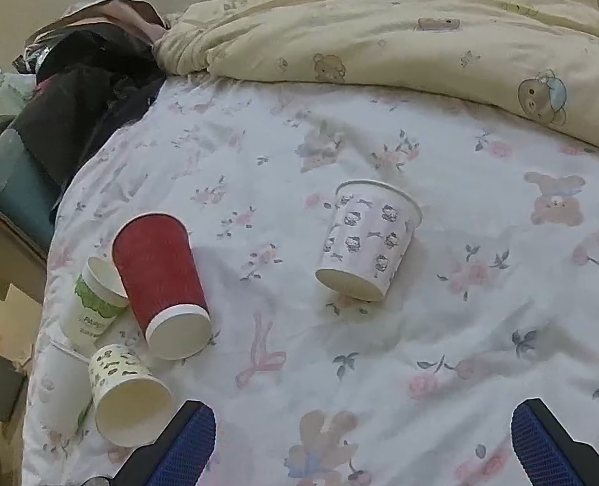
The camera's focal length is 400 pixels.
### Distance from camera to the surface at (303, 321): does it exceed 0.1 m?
Yes

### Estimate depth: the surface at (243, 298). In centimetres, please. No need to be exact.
Roughly 35 cm from the viewpoint.

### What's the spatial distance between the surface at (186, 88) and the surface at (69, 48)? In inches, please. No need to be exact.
approx 22 in

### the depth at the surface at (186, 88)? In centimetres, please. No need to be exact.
81 cm.

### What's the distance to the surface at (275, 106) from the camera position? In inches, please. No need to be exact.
Roughly 22 in from the viewpoint.

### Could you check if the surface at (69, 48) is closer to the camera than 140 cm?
Yes

